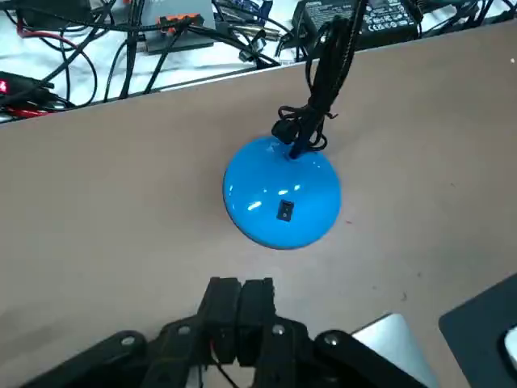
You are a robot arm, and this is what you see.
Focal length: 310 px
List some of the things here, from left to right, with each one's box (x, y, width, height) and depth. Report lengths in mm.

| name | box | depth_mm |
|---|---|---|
| blue round lamp base | [223, 137, 118, 112] | 358 |
| black power supply | [292, 0, 126, 50] | 475 |
| black mouse pad | [439, 274, 78, 114] | 353 |

